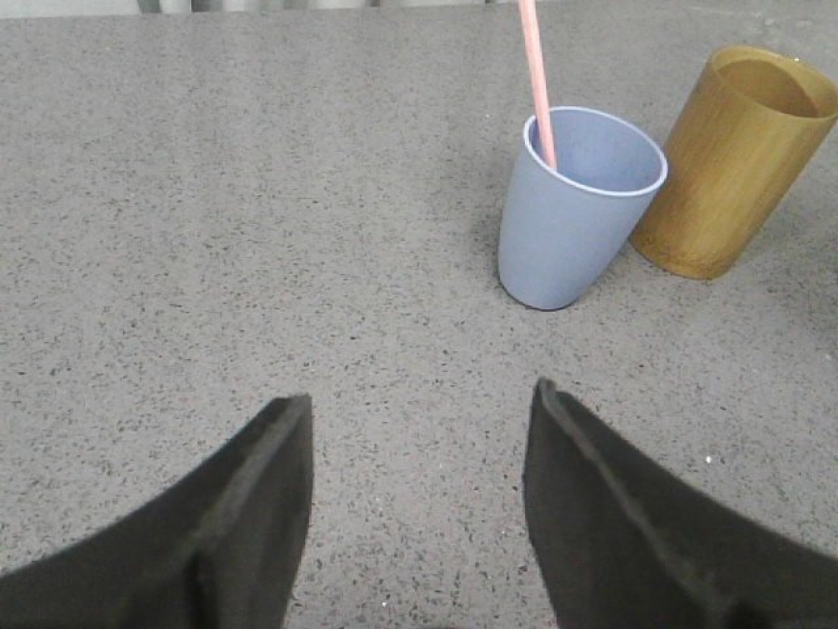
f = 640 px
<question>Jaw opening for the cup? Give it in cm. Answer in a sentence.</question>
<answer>A gripper closing on the cup needs an opening of about 7.2 centimetres.</answer>
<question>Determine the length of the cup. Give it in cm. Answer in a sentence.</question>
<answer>At full length, the cup measures close to 11.8 centimetres.</answer>
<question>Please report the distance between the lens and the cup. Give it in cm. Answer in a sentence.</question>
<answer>From the look of it, the cup is 32.9 centimetres from the camera.</answer>
